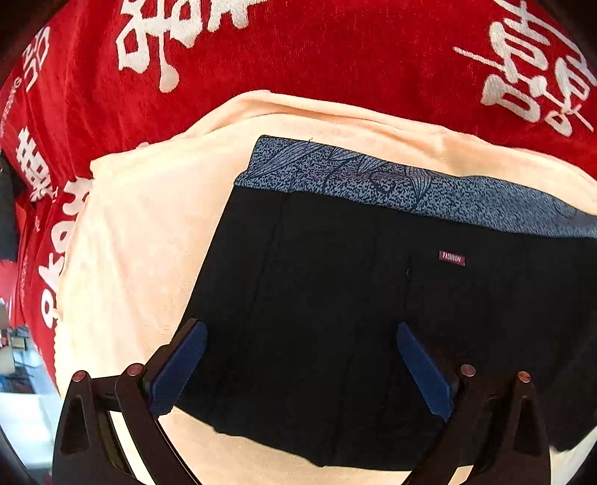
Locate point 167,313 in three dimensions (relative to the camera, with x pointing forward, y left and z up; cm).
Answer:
(15.3, 10.3, -4.5)

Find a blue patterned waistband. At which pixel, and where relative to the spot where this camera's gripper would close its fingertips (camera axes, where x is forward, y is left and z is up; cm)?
(373, 179), offset (-0.3, -4.4, 7.9)

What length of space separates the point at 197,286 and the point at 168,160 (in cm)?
16.6

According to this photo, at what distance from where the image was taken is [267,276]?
0.121 m

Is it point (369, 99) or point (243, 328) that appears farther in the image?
point (369, 99)

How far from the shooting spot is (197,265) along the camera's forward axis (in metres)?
0.161

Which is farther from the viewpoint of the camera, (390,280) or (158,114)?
(158,114)

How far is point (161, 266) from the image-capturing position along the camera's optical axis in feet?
0.544

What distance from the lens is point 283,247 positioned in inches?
4.91

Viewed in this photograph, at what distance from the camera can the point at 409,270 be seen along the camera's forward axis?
4.44 inches

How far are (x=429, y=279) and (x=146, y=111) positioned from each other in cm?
31.6

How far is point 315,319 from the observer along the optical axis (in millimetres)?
110

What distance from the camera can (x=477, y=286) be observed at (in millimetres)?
104

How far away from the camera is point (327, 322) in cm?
10.9

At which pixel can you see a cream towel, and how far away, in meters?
[142, 243], 0.178 meters

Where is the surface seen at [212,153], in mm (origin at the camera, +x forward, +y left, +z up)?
(193, 84, 96)

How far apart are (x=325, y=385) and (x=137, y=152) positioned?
0.327m

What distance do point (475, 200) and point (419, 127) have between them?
0.098m

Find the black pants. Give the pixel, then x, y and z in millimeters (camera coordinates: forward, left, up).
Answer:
(355, 317), at (108, -27, -31)

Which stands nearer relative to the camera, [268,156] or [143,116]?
[268,156]
